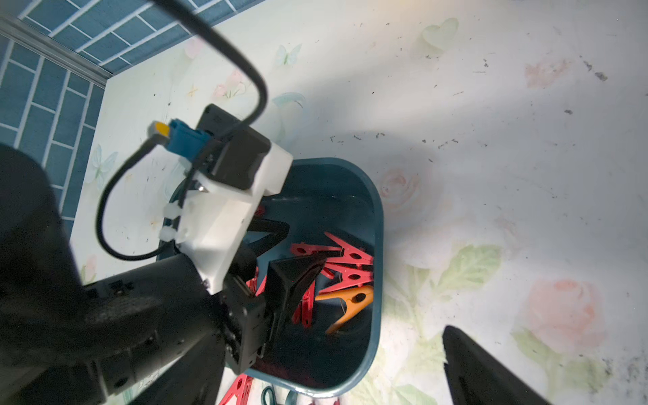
### Tell me how far it is between pixel (499, 59) and pixel (192, 389). (Unit: centimeters)
31.0

### Check: pixel (192, 389) nearer than 5 cm to camera? (yes/no)
No

### Range to pixel (67, 87) in centimeters?
52.0

### Is it pixel (462, 326) or pixel (155, 321) that's closer to the camera?
pixel (155, 321)

### Pixel (593, 89) — depth in centimeters?
18.0

### Looking at this photo, what's the depth of pixel (428, 31) in centimeters?
24.4

### Can you estimate how far pixel (67, 87) is from pixel (593, 89) in centimeters?
89.0

